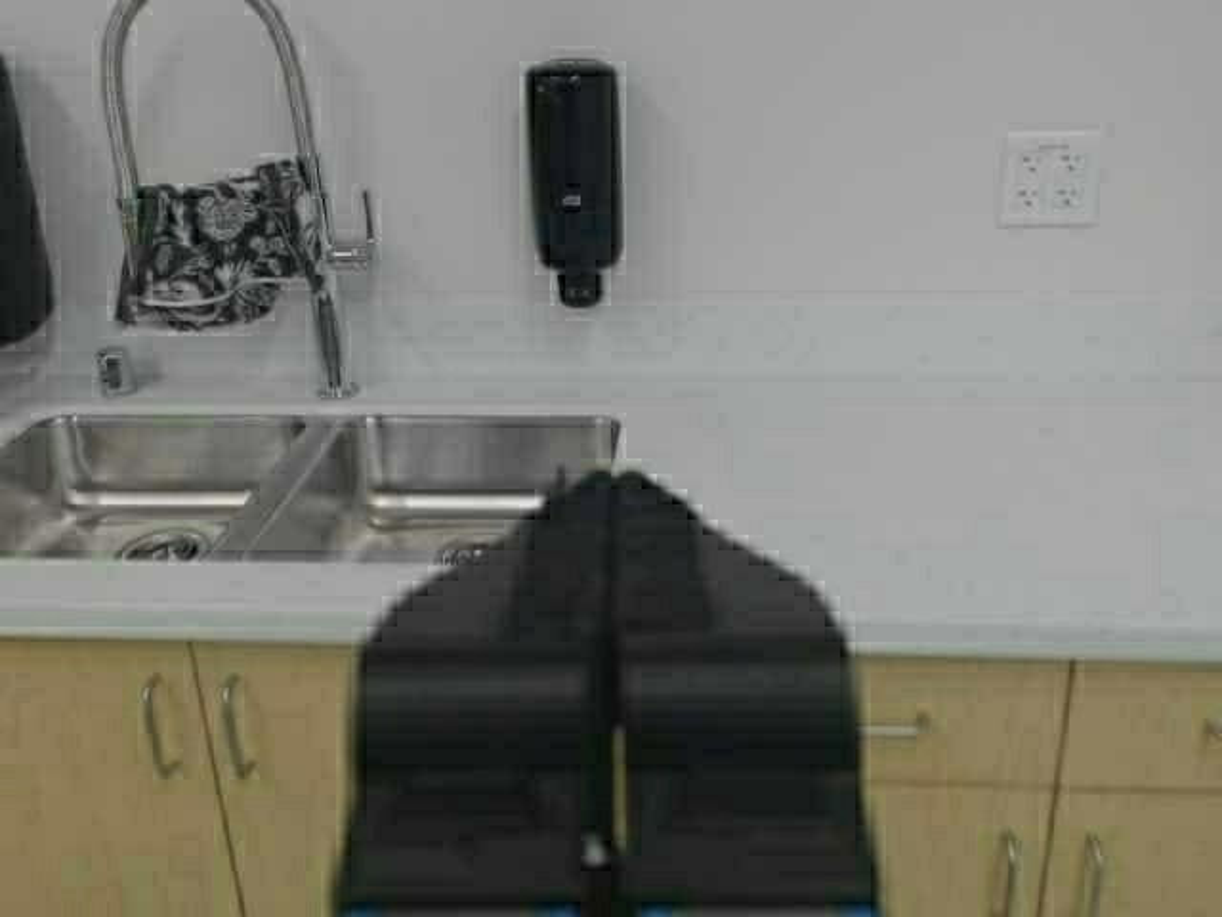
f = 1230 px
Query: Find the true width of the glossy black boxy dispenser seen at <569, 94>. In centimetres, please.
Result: I'd estimate 9 centimetres.
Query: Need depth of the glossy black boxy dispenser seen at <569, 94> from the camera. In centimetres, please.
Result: Looks like 128 centimetres.
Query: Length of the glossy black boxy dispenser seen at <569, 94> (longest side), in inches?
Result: Roughly 10 inches.
